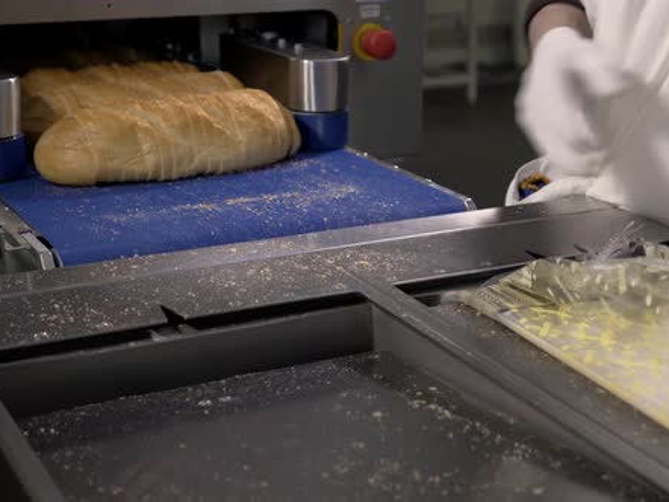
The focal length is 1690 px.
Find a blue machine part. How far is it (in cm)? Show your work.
Location: (223, 204)
Endpoints: (28, 223), (454, 195)
Size in the image = sqrt((454 - 28)^2 + (223 - 195)^2) = 427 px
Real size: about 51.6 cm
Distance from the camera = focal length * real size / size in the image = 1690 * 51.6 / 427 = 204.2 cm
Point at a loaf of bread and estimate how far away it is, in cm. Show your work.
Location: (167, 138)
Endpoints: (34, 156), (294, 123)
Size in the image = sqrt((294 - 34)^2 + (156 - 123)^2) = 262 px
Real size: about 33.1 cm
Distance from the camera = focal length * real size / size in the image = 1690 * 33.1 / 262 = 213.5 cm
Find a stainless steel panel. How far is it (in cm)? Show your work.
Location: (288, 71)
Endpoints: (220, 47), (347, 91)
Size in the image = sqrt((347 - 220)^2 + (91 - 47)^2) = 134 px
Real size: about 18.2 cm
Distance from the camera = focal length * real size / size in the image = 1690 * 18.2 / 134 = 229.5 cm
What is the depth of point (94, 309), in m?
1.467
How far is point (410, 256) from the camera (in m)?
1.585
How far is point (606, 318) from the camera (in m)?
1.477
